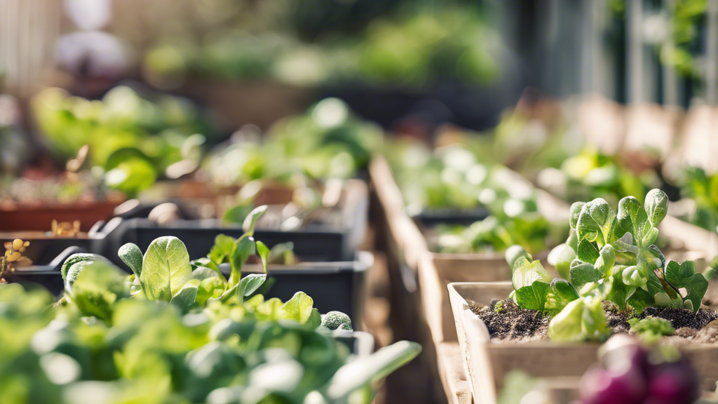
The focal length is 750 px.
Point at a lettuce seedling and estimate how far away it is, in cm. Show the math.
Position in the image: (606, 269)
Edge pixels: (514, 298), (692, 262)
Size in the image = sqrt((692 - 514)^2 + (298 - 262)^2) = 182 px
Real size: about 13.8 cm
Depth = focal length * real size / size in the image = 750 * 13.8 / 182 = 56.9 cm
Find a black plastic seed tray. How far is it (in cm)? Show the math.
Position in the image: (280, 281)
Edge pixels: (12, 272), (366, 284)
Size in the image = sqrt((366 - 12)^2 + (284 - 272)^2) = 354 px
Real size: about 34.6 cm
Depth = focal length * real size / size in the image = 750 * 34.6 / 354 = 73.3 cm
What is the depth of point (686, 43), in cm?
108.3
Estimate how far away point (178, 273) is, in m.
0.571
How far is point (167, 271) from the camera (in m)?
0.570
